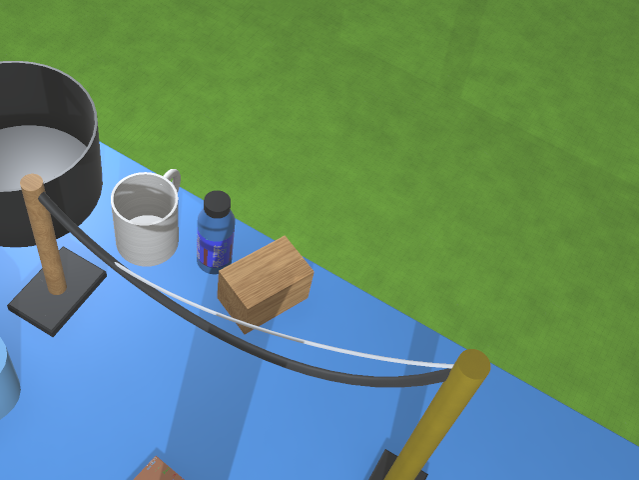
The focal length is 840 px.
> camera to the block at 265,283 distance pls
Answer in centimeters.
About 95.1 cm.
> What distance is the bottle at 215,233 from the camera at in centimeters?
About 94.9 cm.
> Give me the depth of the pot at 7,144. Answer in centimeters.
About 108.3 cm.
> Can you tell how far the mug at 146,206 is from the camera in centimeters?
About 103.5 cm.
